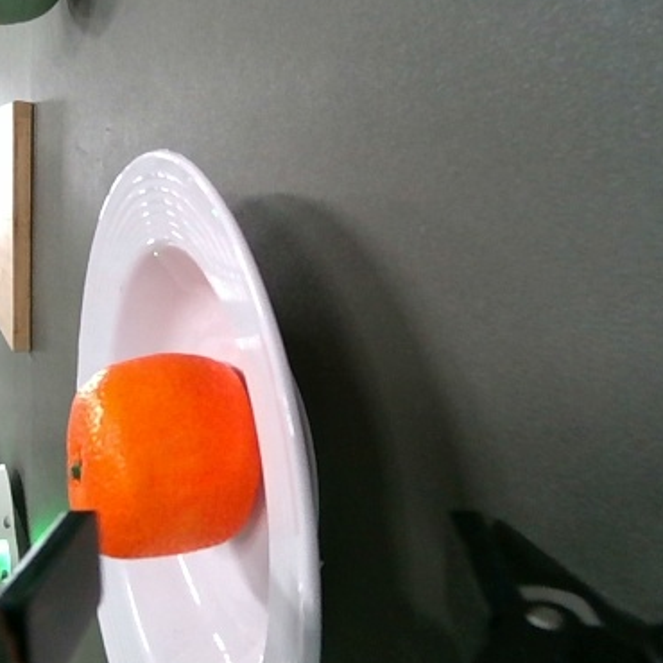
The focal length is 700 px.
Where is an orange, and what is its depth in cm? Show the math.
Location: (165, 454)
Edges: (153, 356), (173, 553)
Apparent size = √((173 − 153)² + (553 − 356)²) = 198 px
True size ≈ 6.3 cm
Distance from the camera = focal length × true size ÷ apparent size = 700 × 6.3 ÷ 198 = 22.3 cm
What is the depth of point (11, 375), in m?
0.78
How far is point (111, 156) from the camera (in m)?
0.40
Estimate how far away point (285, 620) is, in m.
0.15
